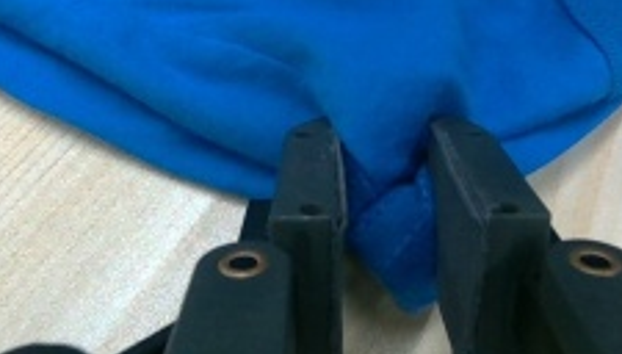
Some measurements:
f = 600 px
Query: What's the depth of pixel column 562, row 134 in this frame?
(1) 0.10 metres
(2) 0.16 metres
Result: 1
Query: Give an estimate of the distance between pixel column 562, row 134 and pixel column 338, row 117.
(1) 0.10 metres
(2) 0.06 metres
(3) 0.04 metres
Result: 3
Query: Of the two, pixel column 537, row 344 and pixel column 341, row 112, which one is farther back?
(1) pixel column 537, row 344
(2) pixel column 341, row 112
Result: 2
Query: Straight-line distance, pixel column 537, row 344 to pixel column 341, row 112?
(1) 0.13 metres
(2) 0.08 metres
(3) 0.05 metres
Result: 3
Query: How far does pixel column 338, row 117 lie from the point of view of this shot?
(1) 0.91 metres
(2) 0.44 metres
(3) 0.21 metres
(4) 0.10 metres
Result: 4
